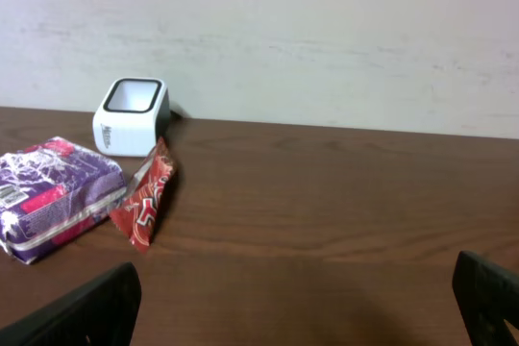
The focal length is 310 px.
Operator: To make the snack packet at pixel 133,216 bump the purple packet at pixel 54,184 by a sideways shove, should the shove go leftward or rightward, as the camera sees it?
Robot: leftward
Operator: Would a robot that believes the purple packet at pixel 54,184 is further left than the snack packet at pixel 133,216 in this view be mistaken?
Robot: no
